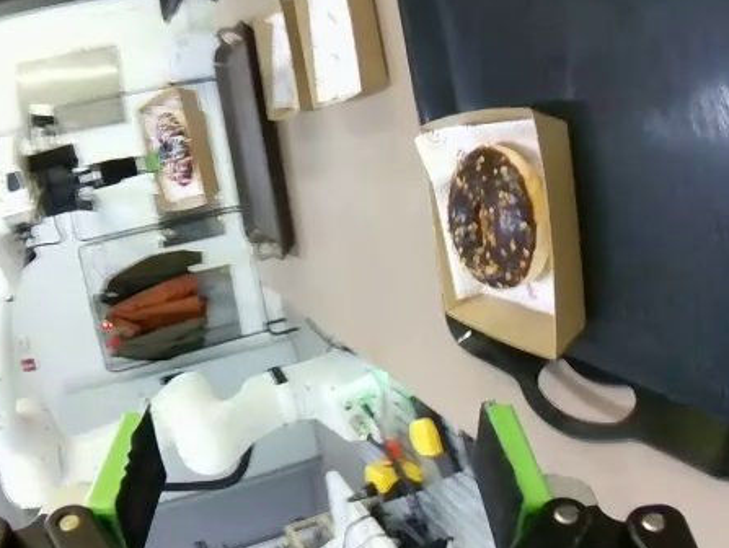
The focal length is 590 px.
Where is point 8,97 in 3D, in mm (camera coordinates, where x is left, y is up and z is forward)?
(2501, 1257, 3540)

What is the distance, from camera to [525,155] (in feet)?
1.107

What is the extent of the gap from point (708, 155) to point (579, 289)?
0.403 feet

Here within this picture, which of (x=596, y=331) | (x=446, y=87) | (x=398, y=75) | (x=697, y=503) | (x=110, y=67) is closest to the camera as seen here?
(x=697, y=503)

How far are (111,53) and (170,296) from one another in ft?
5.975

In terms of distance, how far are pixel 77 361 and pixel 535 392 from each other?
4.342m

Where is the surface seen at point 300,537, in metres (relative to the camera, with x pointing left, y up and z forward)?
(0.362, -1.619, 3.385)

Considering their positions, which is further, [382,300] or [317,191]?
[317,191]

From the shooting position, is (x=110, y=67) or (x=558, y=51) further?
(x=110, y=67)

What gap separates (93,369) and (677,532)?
4577 millimetres

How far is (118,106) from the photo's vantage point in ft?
12.655

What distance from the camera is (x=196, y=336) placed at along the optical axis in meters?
4.213

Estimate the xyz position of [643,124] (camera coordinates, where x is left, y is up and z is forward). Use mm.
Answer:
(-146, 75, 278)

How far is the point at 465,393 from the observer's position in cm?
53.6

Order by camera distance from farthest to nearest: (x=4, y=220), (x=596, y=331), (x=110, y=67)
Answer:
(x=110, y=67) → (x=4, y=220) → (x=596, y=331)

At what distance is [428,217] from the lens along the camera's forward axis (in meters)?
0.522

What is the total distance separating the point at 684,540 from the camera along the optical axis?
8.4 cm

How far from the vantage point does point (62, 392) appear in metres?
4.046

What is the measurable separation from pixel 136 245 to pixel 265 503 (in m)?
2.397

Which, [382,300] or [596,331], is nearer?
[596,331]

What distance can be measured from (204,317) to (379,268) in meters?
3.774

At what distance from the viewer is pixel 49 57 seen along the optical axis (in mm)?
3605

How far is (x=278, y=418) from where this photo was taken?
1068mm
